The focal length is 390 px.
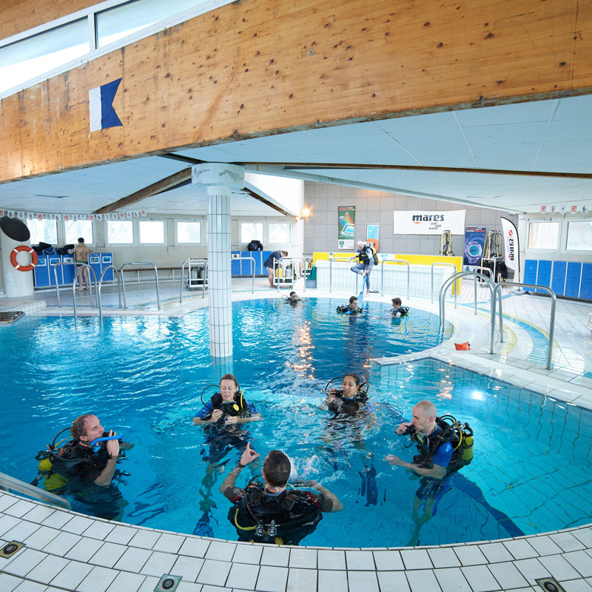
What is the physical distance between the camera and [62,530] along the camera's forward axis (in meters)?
2.59

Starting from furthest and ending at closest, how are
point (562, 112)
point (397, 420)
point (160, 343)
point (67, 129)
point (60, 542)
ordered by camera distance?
1. point (160, 343)
2. point (67, 129)
3. point (397, 420)
4. point (562, 112)
5. point (60, 542)

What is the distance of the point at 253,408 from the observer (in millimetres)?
4695

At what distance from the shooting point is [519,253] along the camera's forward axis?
14.9 metres

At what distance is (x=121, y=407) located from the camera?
5520 millimetres

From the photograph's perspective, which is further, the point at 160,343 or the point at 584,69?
the point at 160,343

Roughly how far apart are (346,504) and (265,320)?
711 cm

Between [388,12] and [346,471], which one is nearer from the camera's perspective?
[388,12]

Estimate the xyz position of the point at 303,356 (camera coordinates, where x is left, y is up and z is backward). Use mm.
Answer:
(-135, -1162, -7543)

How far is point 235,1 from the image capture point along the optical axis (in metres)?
4.24

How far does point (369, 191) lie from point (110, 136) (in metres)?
16.9

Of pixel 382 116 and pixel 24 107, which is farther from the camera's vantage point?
pixel 24 107

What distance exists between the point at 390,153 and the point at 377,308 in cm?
705

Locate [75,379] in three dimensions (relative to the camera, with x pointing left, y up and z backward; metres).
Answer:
(3.57, -1.36, -6.35)

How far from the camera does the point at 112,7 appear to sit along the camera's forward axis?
5.35 meters

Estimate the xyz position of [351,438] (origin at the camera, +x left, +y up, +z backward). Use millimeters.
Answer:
(-653, -1665, -4574)

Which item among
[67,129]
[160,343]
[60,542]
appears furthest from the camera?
[160,343]

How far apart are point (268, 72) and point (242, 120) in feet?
1.77

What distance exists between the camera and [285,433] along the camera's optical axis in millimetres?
4762

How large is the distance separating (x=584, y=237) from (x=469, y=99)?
13186 mm

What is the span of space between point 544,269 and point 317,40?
43.7ft

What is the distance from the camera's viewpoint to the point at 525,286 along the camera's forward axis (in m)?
6.21

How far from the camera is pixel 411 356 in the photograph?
24.0 ft
